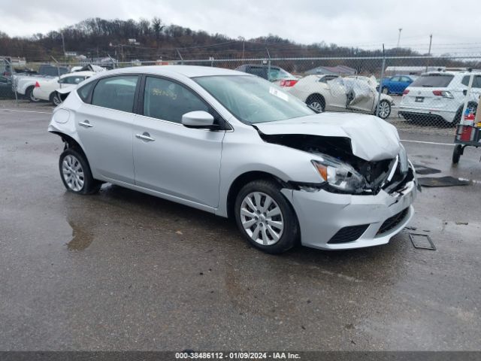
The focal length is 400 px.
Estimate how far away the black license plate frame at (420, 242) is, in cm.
404.3
